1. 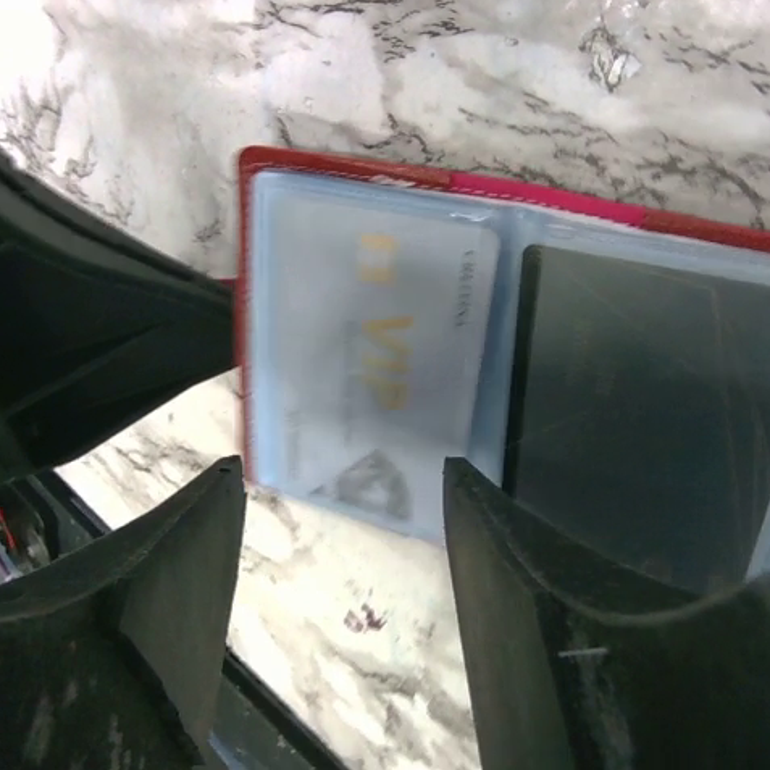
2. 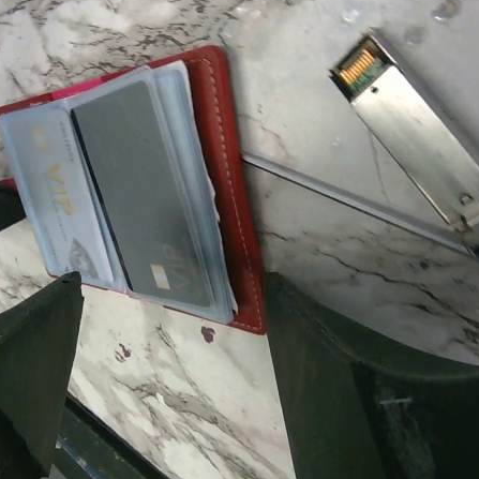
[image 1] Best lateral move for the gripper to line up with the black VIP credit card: right.
